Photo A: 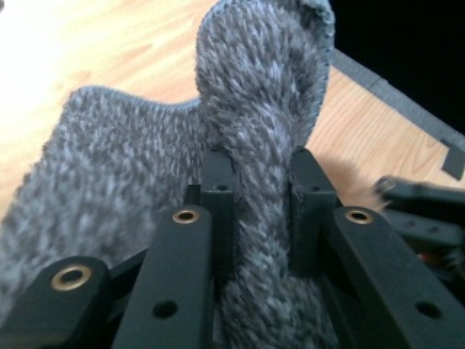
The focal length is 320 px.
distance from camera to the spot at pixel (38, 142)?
0.236 meters or so.
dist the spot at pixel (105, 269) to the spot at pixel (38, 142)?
That's roughly 0.214 meters.
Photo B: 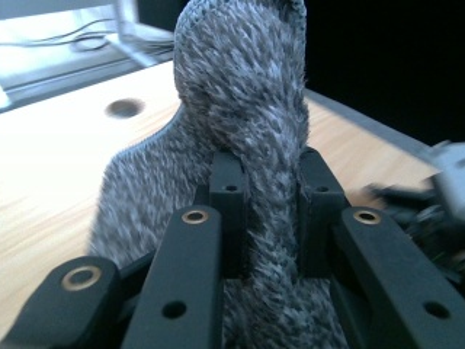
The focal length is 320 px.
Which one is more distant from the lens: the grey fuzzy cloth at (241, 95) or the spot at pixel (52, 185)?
The spot at pixel (52, 185) lies farther out.
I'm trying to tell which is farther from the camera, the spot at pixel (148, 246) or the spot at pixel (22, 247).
It would be the spot at pixel (22, 247).
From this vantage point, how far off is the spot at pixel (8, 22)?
1.563 meters from the camera.
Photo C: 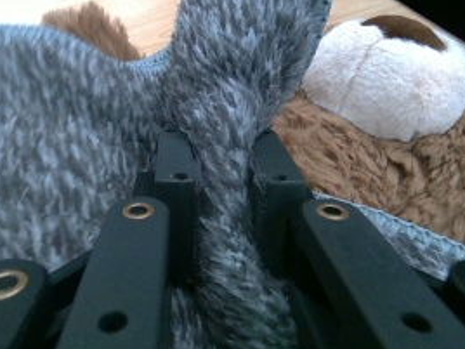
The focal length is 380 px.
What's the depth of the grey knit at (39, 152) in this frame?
The camera is 0.098 meters from the grey knit at (39, 152).
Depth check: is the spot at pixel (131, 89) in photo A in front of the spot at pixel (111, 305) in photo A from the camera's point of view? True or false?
false
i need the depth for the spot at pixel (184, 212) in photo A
Roughly 0.079 meters from the viewpoint.
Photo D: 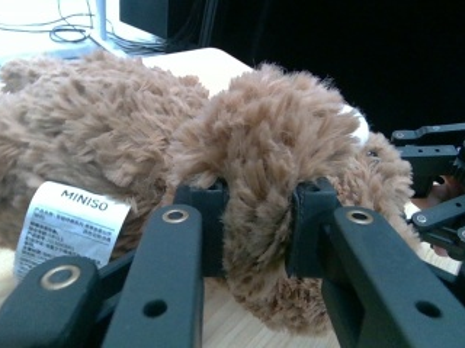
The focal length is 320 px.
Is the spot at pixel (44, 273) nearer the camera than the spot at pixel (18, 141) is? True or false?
true
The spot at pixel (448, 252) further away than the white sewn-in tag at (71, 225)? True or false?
true
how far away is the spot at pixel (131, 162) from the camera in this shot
Somewhere near 0.119 meters.
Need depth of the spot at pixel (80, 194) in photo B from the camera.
Approximately 0.348 meters.
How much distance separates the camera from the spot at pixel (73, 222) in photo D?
Approximately 0.112 meters.
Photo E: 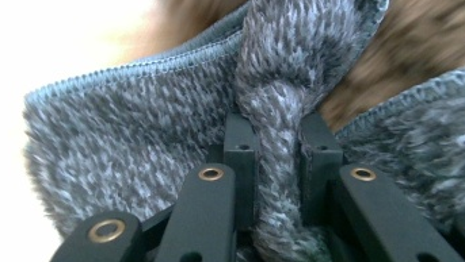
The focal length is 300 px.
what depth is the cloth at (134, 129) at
0.110 meters or so.
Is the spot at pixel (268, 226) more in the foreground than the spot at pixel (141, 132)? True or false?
true
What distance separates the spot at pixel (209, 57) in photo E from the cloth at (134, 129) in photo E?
Roughly 0.038 meters in a straight line.
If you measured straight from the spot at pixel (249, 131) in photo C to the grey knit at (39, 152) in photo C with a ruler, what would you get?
~0.057 meters
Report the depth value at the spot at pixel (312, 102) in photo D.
Roughly 0.098 meters from the viewpoint.
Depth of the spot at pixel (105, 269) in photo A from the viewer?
Its depth is about 0.063 meters.
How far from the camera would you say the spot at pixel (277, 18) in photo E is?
It's about 0.092 meters away.
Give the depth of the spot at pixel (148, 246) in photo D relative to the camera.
That's 0.065 meters.
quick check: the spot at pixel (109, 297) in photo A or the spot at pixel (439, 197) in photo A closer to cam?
The spot at pixel (109, 297) in photo A is nearer.
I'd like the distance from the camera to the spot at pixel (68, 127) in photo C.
The camera is 0.103 meters from the spot at pixel (68, 127) in photo C.
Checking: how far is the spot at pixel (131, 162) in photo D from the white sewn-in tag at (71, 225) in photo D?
My estimate is 0.031 meters.
